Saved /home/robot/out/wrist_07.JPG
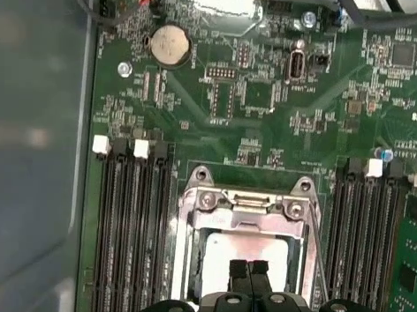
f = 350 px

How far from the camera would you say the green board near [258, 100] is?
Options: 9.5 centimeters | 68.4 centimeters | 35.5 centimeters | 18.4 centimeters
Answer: 18.4 centimeters
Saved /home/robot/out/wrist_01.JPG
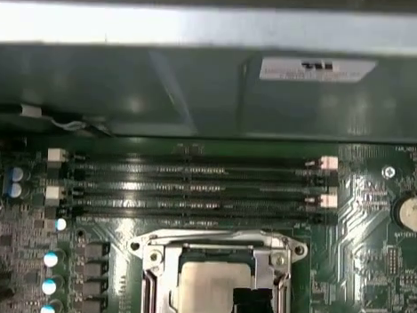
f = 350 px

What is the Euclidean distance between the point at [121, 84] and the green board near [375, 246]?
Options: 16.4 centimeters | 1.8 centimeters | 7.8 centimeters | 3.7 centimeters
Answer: 16.4 centimeters
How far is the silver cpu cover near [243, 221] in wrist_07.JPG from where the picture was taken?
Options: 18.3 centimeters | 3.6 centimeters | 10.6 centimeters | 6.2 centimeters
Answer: 18.3 centimeters
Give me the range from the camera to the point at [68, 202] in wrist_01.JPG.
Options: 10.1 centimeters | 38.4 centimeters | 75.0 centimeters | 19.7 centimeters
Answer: 19.7 centimeters
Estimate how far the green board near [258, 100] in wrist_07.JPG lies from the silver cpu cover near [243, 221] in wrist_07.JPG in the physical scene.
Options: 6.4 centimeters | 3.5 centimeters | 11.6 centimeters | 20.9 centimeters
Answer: 6.4 centimeters
